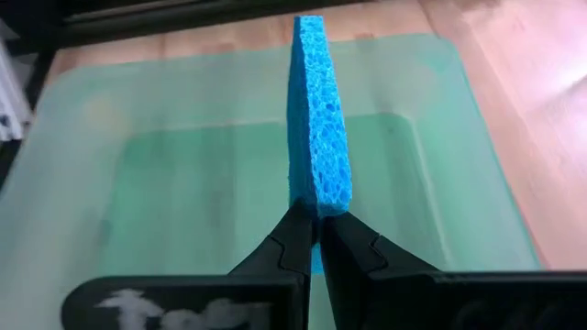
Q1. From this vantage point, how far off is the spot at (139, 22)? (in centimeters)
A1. About 29.9 cm

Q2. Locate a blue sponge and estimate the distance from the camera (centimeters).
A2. (318, 119), 10.1 cm

